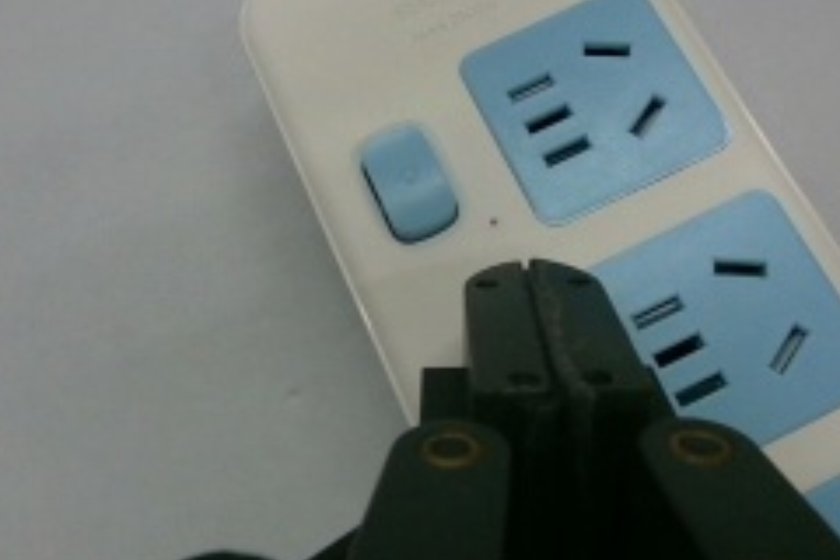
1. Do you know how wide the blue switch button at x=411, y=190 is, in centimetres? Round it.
1 cm.
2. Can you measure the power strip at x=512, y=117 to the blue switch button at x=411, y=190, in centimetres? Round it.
2 cm.
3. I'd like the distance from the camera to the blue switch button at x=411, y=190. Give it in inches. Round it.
5 in.
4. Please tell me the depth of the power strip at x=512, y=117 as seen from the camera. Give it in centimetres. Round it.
12 cm.
